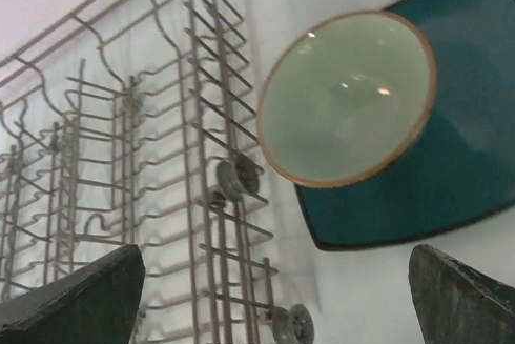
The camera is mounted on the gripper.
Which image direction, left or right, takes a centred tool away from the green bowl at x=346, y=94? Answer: left
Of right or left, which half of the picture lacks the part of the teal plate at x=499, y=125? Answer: left
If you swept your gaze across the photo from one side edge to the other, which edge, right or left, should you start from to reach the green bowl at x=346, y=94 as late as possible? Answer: left
